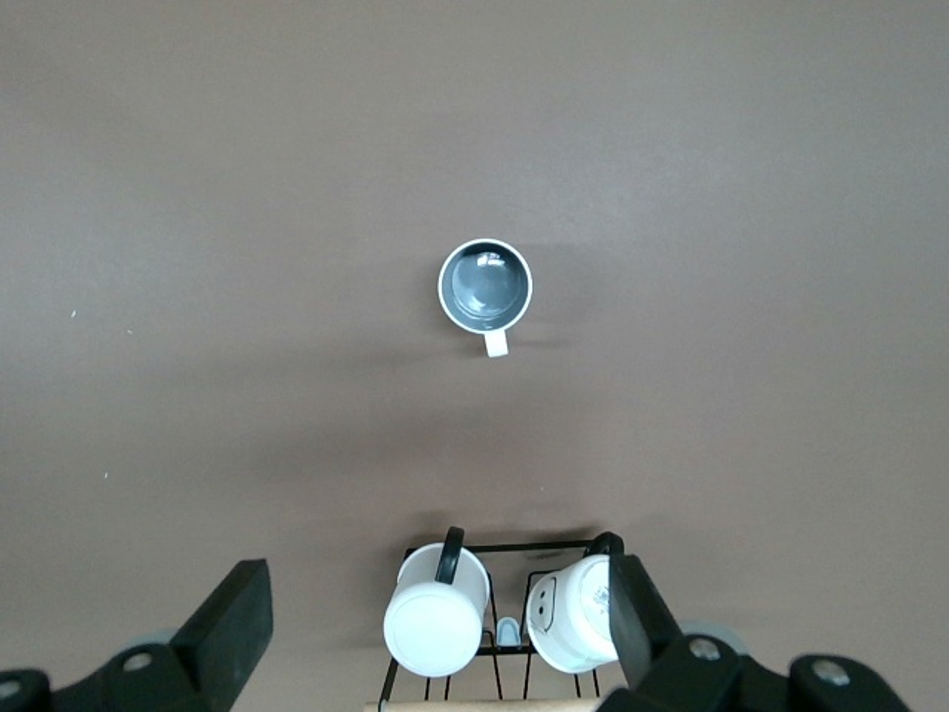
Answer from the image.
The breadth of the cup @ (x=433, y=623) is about 82mm.
